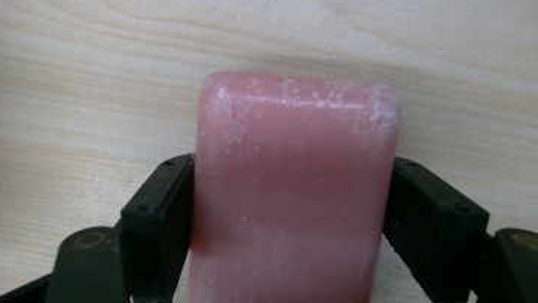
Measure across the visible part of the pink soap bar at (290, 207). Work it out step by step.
Actual span: about 4.4 cm
Edges: (195, 202), (383, 213)
Apparent span = sqrt((383 - 195)^2 + (213 - 202)^2) = 188 px
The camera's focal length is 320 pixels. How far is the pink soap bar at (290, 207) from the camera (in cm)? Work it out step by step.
Distance = focal length * actual span / apparent span = 320 * 4.4 / 188 = 7.5 cm
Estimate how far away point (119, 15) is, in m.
0.111
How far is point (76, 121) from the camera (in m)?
0.118
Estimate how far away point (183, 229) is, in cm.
8.0
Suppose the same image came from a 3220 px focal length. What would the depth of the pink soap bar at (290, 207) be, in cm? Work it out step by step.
Distance = focal length * actual span / apparent span = 3220 * 4.4 / 188 = 75.4 cm
